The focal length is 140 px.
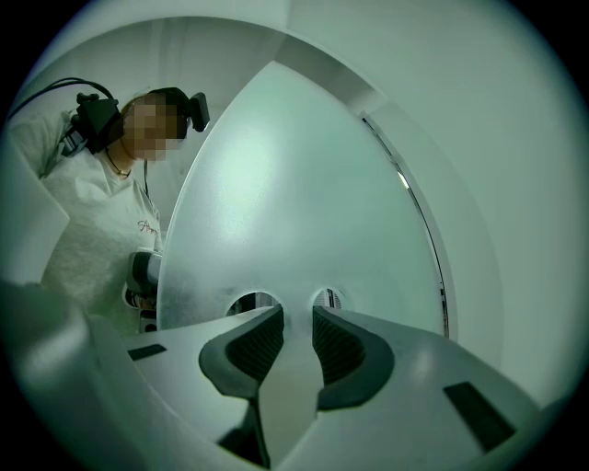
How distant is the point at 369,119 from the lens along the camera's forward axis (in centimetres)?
81.0

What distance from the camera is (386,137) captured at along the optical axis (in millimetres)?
690

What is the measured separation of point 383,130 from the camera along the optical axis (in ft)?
2.331

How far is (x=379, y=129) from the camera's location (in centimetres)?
73.6
